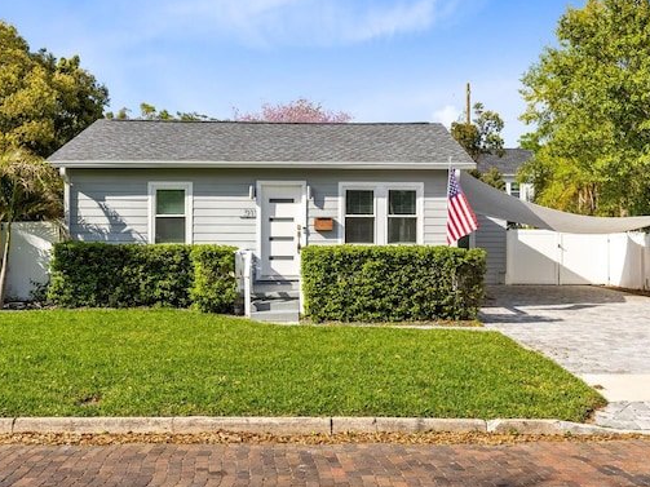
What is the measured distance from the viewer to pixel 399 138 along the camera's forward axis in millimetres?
15260

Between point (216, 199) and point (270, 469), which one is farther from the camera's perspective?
point (216, 199)

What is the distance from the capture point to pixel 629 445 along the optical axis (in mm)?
5536

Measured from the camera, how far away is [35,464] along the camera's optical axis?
497cm

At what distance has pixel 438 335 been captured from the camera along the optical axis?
9.57 metres

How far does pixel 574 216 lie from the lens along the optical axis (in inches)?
598

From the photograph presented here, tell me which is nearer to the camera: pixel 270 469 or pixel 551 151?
pixel 270 469

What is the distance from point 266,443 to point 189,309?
6.75 meters

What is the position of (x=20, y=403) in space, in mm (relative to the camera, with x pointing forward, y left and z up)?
(6130, 2960, -1556)

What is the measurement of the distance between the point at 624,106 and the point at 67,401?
571 inches

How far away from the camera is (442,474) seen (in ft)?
15.5

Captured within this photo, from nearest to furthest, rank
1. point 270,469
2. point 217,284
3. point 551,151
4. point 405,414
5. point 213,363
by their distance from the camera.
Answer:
point 270,469
point 405,414
point 213,363
point 217,284
point 551,151

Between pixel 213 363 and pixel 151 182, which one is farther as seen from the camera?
pixel 151 182

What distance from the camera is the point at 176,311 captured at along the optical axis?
11252 millimetres

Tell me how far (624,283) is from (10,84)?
21928 millimetres

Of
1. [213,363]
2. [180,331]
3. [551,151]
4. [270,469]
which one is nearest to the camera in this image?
[270,469]

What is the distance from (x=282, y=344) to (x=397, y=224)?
6.14m

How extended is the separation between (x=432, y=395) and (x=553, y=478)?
1878 mm

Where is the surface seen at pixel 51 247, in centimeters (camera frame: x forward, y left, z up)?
(1361, 589, -8)

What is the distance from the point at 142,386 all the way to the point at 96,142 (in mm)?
9423

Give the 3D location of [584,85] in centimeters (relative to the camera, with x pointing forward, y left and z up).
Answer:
(1643, -679, 412)

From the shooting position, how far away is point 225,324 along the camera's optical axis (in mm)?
10090

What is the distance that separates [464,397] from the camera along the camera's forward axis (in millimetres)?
6366
